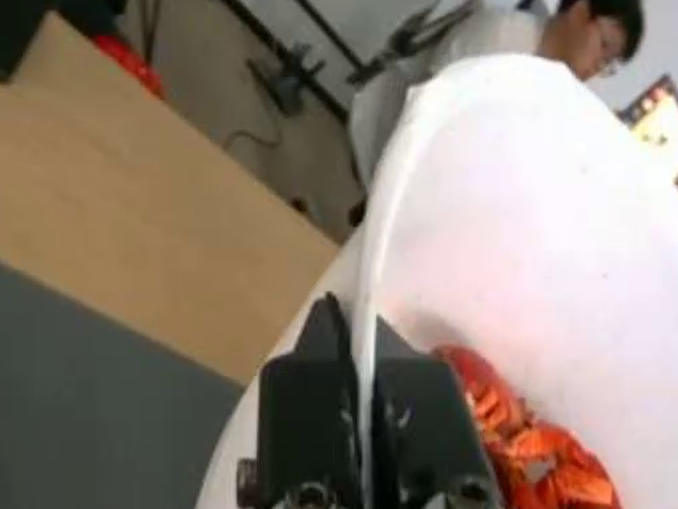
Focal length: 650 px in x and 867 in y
- the surface at x=299, y=61 → the surface at x=170, y=146 length (cm): 284
- depth of the surface at x=170, y=146 (cm): 71
- the surface at x=271, y=13 camera distance (cm): 333
- the surface at x=299, y=61 distance to camera (cm): 347
- the surface at x=297, y=104 depth (cm): 340
- estimated depth of the surface at x=392, y=472 (cm): 10
